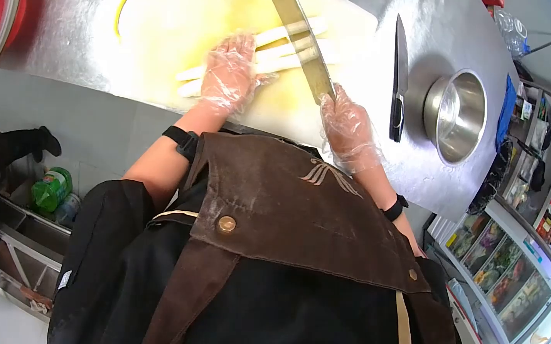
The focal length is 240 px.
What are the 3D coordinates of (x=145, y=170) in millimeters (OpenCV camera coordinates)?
(-170, -2, 278)

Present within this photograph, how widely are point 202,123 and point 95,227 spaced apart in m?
0.210

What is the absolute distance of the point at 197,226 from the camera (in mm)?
157

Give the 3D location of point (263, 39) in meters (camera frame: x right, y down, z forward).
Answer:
(-0.015, -0.233, 0.368)

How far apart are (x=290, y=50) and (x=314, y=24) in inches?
2.98

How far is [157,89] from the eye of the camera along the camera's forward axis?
0.384 metres

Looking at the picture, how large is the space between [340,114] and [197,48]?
0.274m

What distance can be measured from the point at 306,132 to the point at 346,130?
0.174 metres

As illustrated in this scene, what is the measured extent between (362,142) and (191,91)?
0.288 meters

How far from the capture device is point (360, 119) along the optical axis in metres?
0.302

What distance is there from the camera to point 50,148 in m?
0.986

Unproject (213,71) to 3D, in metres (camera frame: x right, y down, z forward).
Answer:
(-0.095, -0.162, 0.343)

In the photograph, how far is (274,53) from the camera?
0.386m

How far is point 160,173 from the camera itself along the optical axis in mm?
282

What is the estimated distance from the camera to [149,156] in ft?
0.942

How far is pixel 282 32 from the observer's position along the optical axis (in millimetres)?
365

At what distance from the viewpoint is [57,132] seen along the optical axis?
3.164 ft

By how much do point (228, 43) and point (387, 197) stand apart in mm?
341
